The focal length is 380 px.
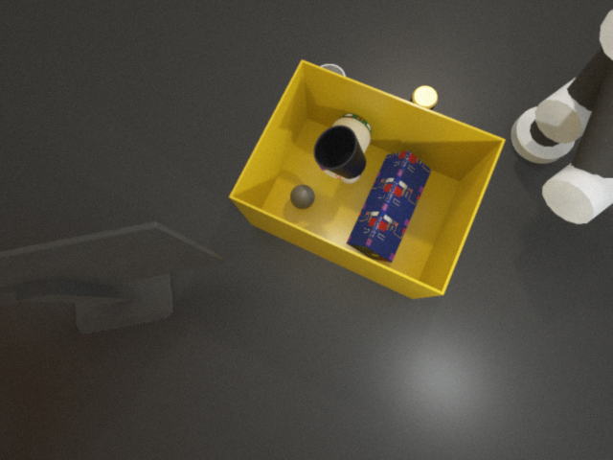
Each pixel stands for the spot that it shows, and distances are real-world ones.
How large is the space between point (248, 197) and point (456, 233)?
40.4 cm

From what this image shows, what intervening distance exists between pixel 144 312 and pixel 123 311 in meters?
0.048

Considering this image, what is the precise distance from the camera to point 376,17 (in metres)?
0.988

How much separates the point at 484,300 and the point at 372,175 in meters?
0.371

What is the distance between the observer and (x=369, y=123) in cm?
82.2

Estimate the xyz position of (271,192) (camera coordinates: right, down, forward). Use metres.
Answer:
(-0.083, -0.090, 0.899)

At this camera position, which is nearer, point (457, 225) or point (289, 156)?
point (457, 225)

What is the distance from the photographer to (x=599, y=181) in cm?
65.4

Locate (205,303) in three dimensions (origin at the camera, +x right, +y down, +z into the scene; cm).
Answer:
(-22.7, 16.5, 85.4)

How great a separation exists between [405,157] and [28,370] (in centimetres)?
94.5

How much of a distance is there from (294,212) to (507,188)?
1.625 ft

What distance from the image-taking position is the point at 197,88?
96.8 cm

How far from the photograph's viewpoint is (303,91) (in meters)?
0.804

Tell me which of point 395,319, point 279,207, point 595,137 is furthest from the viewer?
point 279,207

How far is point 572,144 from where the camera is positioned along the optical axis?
857mm

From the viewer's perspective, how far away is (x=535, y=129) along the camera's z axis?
0.845 metres

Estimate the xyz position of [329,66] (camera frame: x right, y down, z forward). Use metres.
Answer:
(0.053, -0.367, 0.855)

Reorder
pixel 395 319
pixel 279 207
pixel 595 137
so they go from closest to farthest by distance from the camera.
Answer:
pixel 595 137 → pixel 395 319 → pixel 279 207

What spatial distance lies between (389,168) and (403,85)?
0.261 m

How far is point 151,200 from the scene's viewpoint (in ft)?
2.988

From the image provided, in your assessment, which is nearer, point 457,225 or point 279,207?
point 457,225

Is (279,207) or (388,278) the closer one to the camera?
(388,278)

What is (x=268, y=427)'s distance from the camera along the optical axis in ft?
2.607
